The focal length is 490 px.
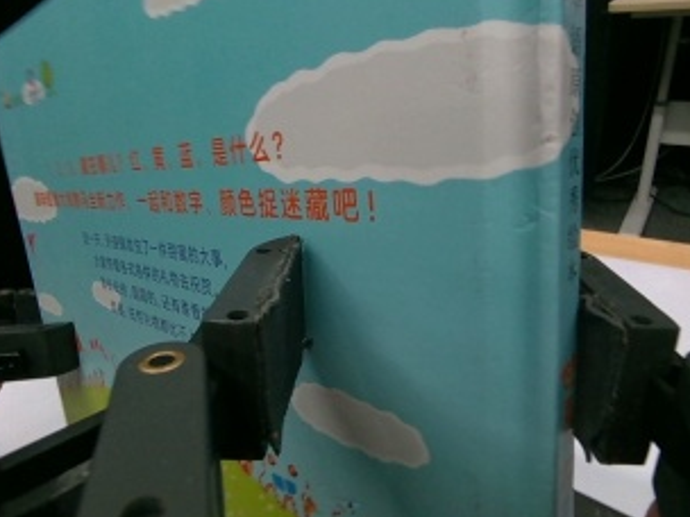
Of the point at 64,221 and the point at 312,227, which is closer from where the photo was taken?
the point at 312,227

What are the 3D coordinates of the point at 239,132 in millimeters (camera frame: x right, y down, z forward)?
(-26, -32, 126)

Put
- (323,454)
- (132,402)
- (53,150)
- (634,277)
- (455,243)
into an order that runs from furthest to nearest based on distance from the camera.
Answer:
1. (634,277)
2. (53,150)
3. (323,454)
4. (455,243)
5. (132,402)

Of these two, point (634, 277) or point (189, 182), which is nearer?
point (189, 182)

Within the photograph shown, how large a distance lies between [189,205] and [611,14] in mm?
1585

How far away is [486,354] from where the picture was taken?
3.50 inches

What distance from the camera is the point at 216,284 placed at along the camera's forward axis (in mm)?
146

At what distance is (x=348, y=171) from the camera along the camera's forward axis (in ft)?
0.340

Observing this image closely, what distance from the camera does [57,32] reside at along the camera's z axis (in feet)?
0.601

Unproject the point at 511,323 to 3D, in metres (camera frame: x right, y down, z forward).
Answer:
(0.029, 0.011, 0.085)

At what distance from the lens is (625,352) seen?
7.0cm

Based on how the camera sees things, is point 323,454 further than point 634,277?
No

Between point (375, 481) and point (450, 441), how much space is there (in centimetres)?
2.8

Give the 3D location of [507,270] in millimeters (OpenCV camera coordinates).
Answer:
(28, 2, 84)

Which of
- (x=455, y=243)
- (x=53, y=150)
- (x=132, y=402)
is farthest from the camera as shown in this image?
(x=53, y=150)

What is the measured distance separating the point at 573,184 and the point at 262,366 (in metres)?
0.060

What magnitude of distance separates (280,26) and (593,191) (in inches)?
76.14

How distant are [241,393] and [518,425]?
0.166ft

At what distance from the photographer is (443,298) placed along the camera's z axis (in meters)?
0.093

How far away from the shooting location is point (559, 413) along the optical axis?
0.078 metres

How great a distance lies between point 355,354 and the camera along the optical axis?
0.112m

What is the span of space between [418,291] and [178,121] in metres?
0.090

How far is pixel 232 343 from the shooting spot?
7.2cm
